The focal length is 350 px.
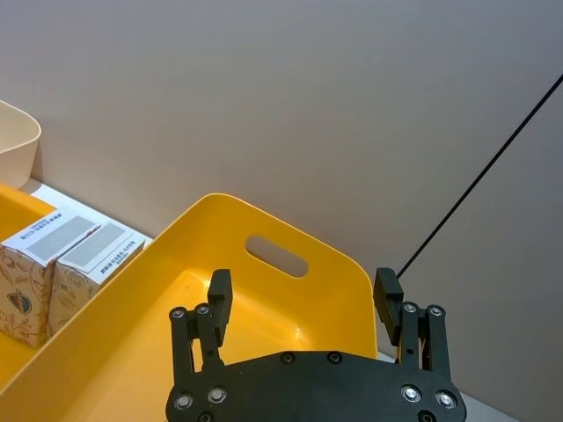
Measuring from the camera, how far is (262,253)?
1.364 ft

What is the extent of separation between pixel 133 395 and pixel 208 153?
0.804 feet

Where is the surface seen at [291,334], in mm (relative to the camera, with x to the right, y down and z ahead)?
(10, 150, 420)

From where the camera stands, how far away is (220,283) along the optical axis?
0.163 metres

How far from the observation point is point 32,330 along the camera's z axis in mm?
267

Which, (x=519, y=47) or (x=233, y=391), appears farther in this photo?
(x=519, y=47)

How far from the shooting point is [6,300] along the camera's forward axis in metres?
0.257

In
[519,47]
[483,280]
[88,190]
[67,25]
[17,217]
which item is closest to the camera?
[519,47]

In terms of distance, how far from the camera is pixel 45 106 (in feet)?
1.313

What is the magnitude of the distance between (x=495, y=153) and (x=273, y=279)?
0.270 m

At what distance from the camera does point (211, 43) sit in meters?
0.335

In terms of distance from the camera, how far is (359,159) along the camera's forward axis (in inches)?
14.12

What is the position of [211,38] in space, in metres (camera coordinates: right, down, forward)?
(-0.069, -0.168, 0.333)

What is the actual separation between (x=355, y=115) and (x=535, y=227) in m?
0.219

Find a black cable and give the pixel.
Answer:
(489, 165)

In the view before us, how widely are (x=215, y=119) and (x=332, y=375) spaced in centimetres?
31.0

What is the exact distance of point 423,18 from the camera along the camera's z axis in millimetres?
294

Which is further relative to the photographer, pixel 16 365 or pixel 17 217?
pixel 17 217
